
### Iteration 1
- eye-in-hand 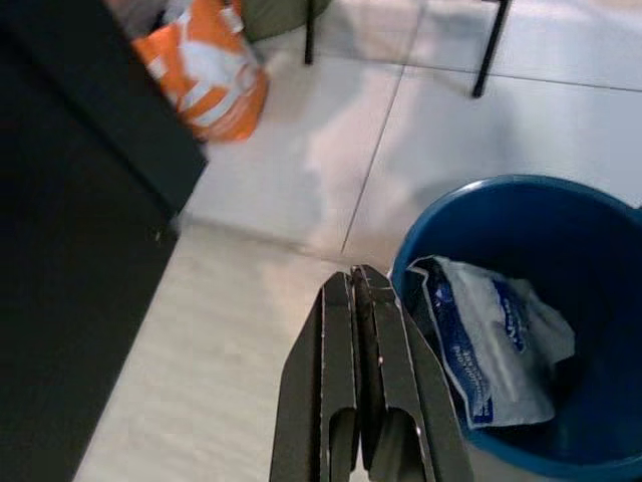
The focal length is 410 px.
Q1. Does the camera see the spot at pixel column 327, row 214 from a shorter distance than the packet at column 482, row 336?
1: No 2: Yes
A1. 1


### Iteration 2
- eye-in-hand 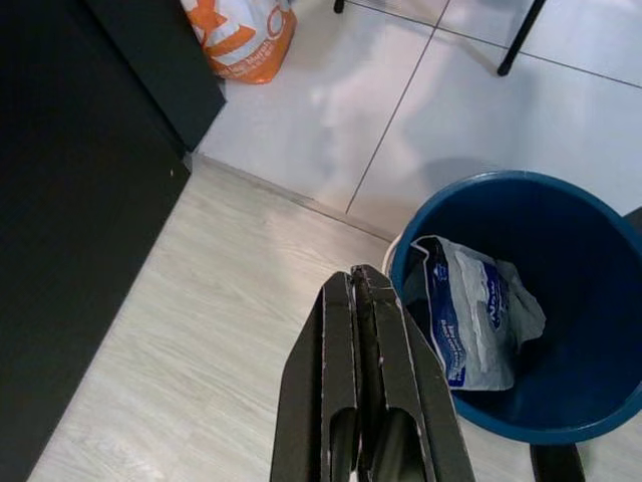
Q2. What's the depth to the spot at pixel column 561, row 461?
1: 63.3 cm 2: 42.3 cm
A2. 1

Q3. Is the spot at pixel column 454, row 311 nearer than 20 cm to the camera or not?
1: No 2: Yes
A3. 1

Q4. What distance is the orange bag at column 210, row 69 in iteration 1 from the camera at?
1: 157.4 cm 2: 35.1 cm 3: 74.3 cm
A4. 3

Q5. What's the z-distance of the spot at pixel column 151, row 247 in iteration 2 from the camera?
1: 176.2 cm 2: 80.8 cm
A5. 2

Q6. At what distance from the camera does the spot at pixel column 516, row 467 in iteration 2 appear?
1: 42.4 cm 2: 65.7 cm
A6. 2

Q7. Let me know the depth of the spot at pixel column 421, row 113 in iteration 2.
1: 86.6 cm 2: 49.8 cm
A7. 1

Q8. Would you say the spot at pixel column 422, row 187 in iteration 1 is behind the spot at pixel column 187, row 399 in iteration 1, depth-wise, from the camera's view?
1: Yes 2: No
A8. 1

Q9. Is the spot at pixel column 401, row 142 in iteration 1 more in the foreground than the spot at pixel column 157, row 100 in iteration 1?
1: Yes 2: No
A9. 2

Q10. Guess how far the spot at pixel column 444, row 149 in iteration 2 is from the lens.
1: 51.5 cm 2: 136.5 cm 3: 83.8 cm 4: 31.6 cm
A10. 3

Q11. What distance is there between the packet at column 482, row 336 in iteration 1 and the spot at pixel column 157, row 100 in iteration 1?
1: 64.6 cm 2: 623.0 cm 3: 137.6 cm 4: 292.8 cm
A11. 1

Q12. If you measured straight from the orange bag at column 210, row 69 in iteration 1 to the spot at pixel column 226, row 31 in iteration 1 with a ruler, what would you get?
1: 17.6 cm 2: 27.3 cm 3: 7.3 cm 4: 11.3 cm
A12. 3

